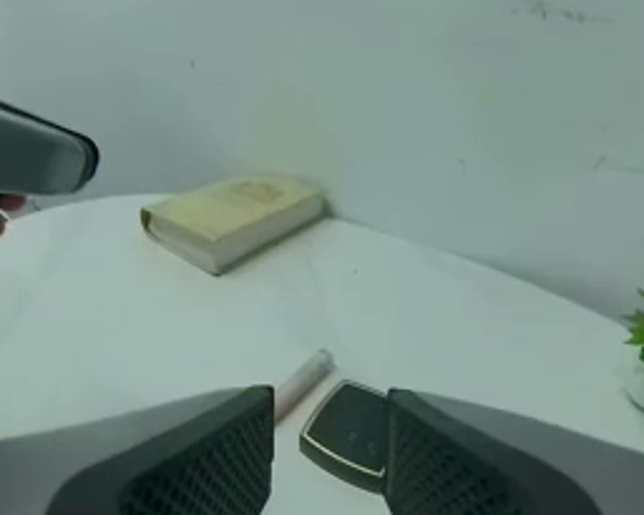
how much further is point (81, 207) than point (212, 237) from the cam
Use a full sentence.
Relative to the camera, point (81, 207) is deeper than point (212, 237) by 16.2 cm.

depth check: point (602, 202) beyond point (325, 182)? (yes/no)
no

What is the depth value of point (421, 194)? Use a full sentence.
Measured from the camera, point (421, 194) is 49.4 cm away.

